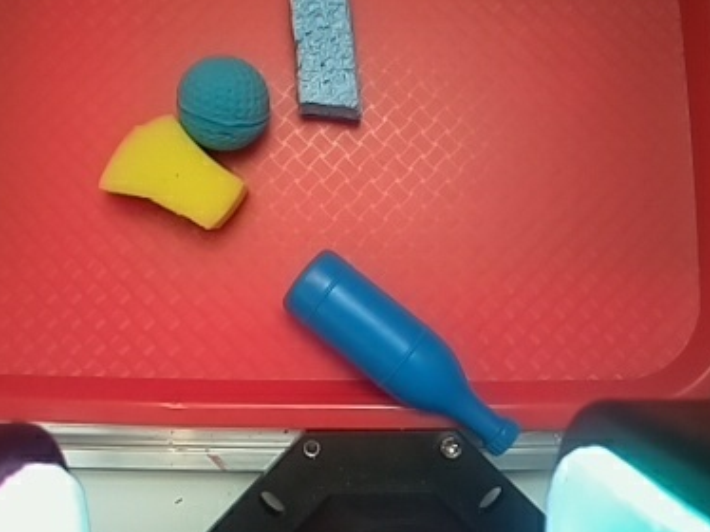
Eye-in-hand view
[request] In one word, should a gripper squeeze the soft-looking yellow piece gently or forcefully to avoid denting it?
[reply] Gently
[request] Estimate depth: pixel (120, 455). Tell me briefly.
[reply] The camera's distance to pixel (120, 455) comes out to 28.3 centimetres.
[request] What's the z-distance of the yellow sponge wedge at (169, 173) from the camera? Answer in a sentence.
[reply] From the lens, the yellow sponge wedge at (169, 173) is about 26.3 centimetres away.
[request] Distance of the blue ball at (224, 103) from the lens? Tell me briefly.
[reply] The depth of the blue ball at (224, 103) is 26.4 centimetres.
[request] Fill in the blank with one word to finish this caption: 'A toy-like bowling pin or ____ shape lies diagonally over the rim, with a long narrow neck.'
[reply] Bottle
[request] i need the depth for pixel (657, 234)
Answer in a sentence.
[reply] In this image, the depth of pixel (657, 234) is roughly 30.6 centimetres.
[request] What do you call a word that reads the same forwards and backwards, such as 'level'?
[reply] A palindrome
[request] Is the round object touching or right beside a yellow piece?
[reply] Yes, the round object sits right up against the yellow piece.
